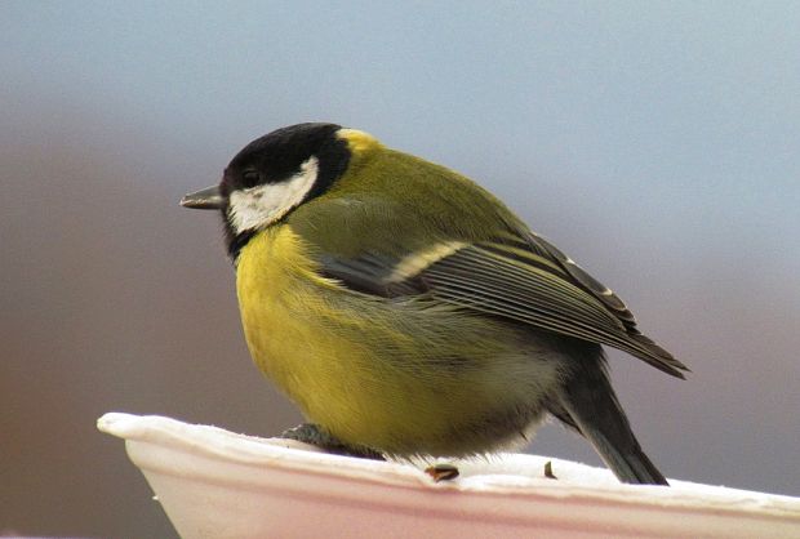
Input: How long would a straight line from the spot at (489, 270) to the great tit seen at (417, 306) be?
[A] 0.094 meters
[B] 0.018 meters
[C] 0.055 meters
[D] 0.032 meters
Output: [B]
Input: Distance, the spot at (502, 419) to the spot at (576, 391), in m?
Output: 0.017 meters
Input: Range to the great tit?
[A] 0.642 meters
[B] 1.030 meters
[C] 0.400 meters
Output: [C]
Input: Compute the depth of the spot at (576, 391) in camera coordinates.
[A] 0.394 meters
[B] 0.082 meters
[C] 0.180 meters
Output: [A]
Input: How far off is the spot at (502, 419) from whoever took this picture?
[A] 0.391 meters
[B] 0.083 meters
[C] 0.181 meters
[D] 0.846 meters
Output: [A]
